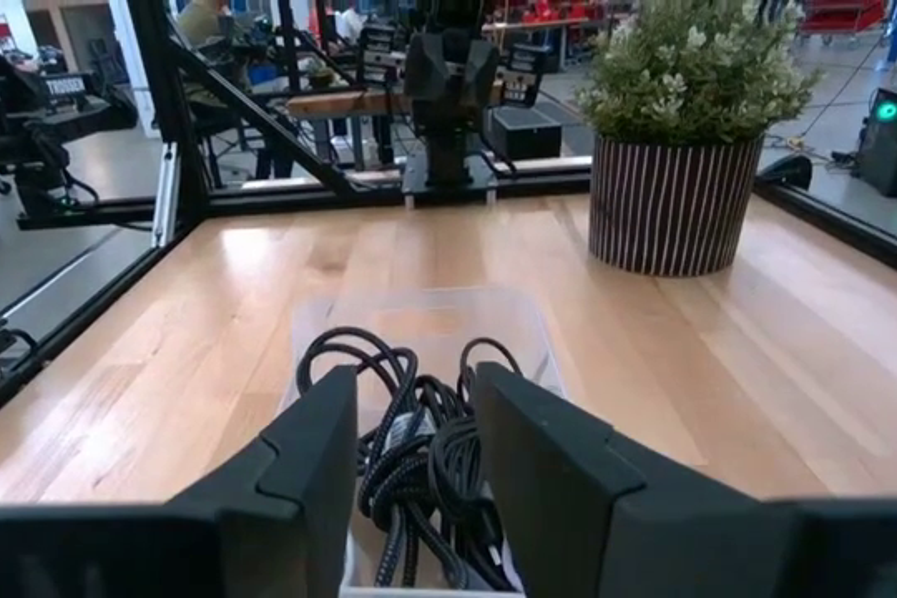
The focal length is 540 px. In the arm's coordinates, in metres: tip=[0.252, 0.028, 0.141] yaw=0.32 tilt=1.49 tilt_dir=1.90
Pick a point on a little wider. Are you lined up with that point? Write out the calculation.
Little wider: at (412, 436)
Spot straight below the gripper: below the picture
Offset right in the picture ≈ -0.002 m
Offset up in the picture ≈ 0.117 m
Picture right, in the arm's axes = (cos(yaw), sin(yaw)) = (cos(0.32), sin(0.32)) = (0.949, 0.315)
Picture up, in the arm's axes = (-sin(yaw), cos(yaw)) = (-0.315, 0.949)
Move = offset right * picture right + offset up * picture up = -0.002 * (0.949, 0.315) + 0.117 * (-0.315, 0.949) = (-0.039, 0.110) m
New position = tip + move = (0.252, 0.028) + (-0.039, 0.110) = (0.213, 0.138) m
Distance to move = sqrt((-0.039)^2 + 0.110^2) = 0.117 m
Lined up (within 0.02 m)? 0.117 >= 0.02, so no
